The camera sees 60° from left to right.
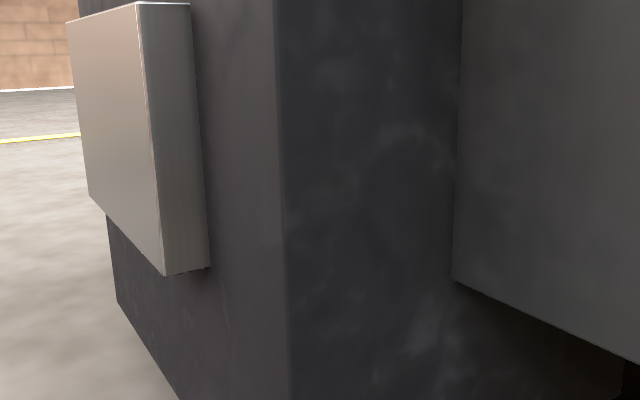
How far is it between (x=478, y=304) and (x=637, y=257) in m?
0.127

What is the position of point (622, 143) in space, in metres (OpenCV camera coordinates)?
(0.124, -0.023, 0.227)

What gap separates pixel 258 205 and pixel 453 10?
0.140 m

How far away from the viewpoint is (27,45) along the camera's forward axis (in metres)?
5.613

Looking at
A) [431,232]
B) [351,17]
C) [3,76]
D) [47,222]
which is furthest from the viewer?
[3,76]

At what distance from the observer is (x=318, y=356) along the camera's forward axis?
285mm

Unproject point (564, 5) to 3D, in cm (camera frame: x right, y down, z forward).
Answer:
(10.5, -8.4, 23.9)

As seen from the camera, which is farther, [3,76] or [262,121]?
[3,76]

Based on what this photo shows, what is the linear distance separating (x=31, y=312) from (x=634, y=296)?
0.782 metres

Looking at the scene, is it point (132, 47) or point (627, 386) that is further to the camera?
point (627, 386)

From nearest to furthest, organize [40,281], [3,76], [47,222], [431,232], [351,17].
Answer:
[351,17], [431,232], [40,281], [47,222], [3,76]

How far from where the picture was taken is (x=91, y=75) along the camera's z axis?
1.402 ft

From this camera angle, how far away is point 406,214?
0.972 feet

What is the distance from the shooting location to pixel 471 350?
352 mm

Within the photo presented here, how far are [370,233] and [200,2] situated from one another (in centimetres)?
15.3

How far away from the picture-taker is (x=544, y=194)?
0.262m

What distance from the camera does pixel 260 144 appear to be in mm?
262

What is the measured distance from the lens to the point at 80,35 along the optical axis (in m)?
0.439

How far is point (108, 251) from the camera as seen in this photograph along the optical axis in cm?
101.8

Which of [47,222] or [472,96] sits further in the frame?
[47,222]

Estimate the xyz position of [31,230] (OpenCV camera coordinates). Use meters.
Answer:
(-0.597, 0.063, 1.148)

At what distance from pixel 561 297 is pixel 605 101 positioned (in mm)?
93

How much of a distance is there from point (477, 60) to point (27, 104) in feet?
14.058
